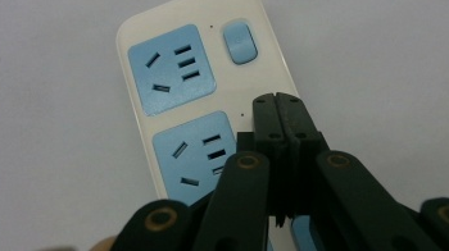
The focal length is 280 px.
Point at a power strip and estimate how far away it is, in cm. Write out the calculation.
Position in the image: (202, 62)
Endpoints: (138, 119), (284, 61)
Span in the image = sqrt((284 - 138)**2 + (119 - 61)**2) = 157 px
True span ~ 6.9 cm
Depth = focal length * true span / span in the image = 280 * 6.9 / 157 = 12.3 cm
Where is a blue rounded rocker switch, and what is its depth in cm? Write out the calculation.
Position in the image: (237, 39)
Endpoints: (227, 47), (251, 38)
Span in the image = sqrt((251 - 227)**2 + (47 - 38)**2) = 26 px
True span ~ 1.1 cm
Depth = focal length * true span / span in the image = 280 * 1.1 / 26 = 11.8 cm
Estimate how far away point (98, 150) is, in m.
0.15
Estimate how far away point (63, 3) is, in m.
0.17
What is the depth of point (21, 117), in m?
0.16
